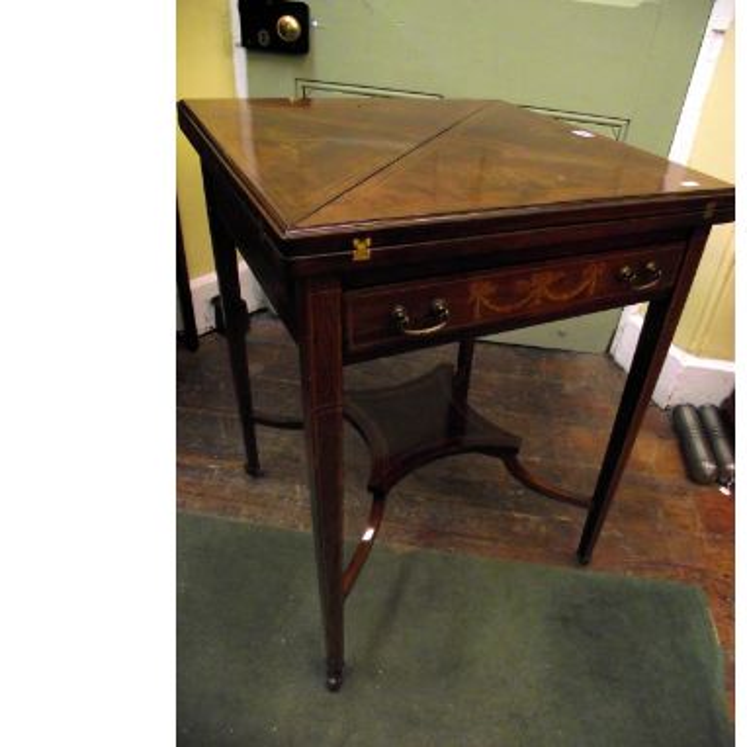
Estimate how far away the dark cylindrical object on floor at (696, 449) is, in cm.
164.5
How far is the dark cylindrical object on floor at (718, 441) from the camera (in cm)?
165.1
